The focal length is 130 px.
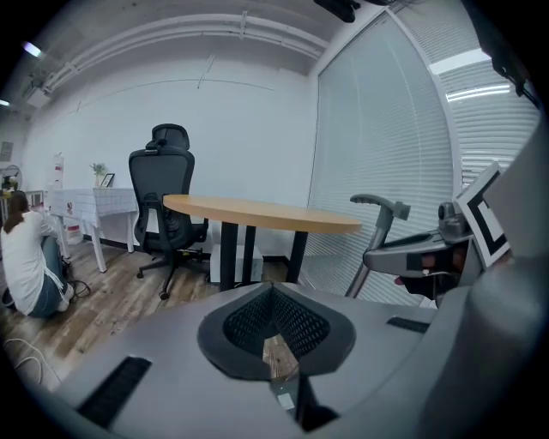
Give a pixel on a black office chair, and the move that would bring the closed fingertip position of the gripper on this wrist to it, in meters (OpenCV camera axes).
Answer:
(168, 189), offset (-0.631, -0.233, 0.525)

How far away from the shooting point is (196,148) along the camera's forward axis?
105.8 centimetres

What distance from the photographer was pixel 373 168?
1.847 ft

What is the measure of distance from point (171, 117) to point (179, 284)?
164.2 cm

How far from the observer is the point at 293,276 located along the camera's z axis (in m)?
0.699

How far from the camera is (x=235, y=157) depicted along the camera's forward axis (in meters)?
1.136

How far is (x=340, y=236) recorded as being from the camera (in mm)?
786

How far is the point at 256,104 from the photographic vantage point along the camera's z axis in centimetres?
108.8

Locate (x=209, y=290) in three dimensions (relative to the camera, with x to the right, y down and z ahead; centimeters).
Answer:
(-50.3, 56.0, 88.5)

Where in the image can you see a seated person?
[30, 266]

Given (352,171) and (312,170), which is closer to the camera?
(352,171)

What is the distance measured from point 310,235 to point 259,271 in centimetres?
54.7

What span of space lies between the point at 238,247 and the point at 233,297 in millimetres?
1092

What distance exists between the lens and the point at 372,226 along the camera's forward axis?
1.867ft

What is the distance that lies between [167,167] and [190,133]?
2.466ft

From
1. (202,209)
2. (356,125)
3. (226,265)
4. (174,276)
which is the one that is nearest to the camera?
(202,209)

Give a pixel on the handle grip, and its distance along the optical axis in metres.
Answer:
[383,208], 0.137 metres

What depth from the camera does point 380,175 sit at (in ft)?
1.729

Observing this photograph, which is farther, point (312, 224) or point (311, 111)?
point (311, 111)

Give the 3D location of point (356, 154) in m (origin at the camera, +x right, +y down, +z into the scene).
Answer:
(0.508, -0.398, 0.670)
